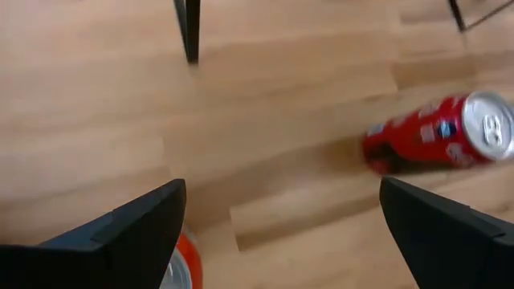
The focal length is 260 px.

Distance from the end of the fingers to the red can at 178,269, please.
0.068 meters

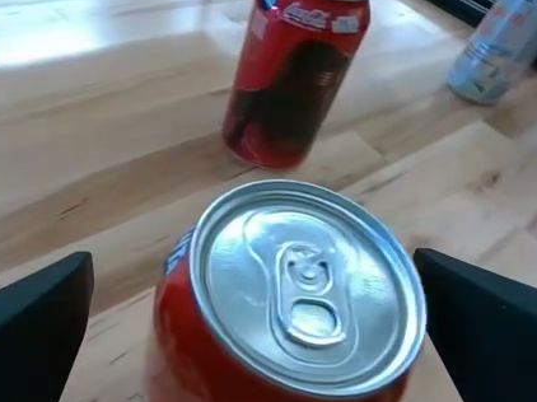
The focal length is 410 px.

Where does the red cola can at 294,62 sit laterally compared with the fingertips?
0.034 meters right

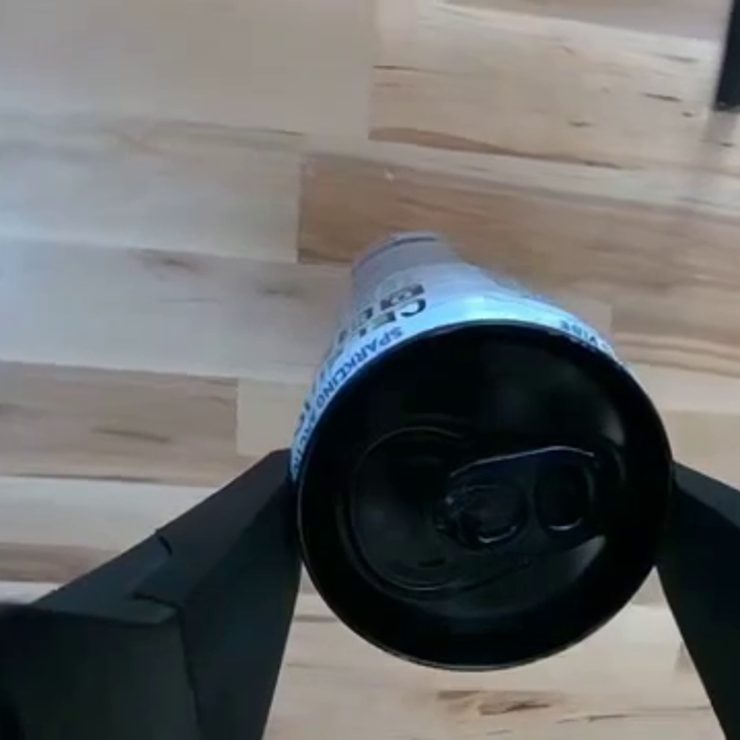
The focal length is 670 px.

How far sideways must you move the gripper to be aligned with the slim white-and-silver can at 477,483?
0.004 meters left

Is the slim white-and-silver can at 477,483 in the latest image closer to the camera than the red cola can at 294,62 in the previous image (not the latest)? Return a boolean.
true

